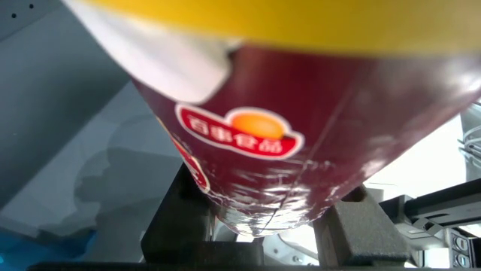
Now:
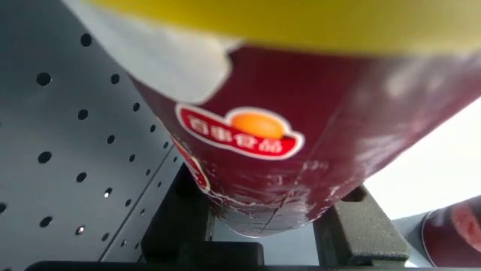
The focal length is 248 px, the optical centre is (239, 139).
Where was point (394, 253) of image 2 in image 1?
on the gripper
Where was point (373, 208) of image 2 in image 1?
on the gripper
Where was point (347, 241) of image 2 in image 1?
on the gripper
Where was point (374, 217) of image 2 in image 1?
on the gripper
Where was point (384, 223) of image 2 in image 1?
on the gripper
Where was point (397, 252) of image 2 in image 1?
on the gripper
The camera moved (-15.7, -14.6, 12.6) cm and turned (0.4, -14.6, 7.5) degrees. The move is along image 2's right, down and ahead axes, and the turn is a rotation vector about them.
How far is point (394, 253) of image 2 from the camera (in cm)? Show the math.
In image 1: it moves with the camera, so can't triangulate
Estimated depth ≈ 6.7 cm
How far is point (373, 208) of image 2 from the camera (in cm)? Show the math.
In image 1: it moves with the camera, so can't triangulate
Estimated depth ≈ 8.1 cm
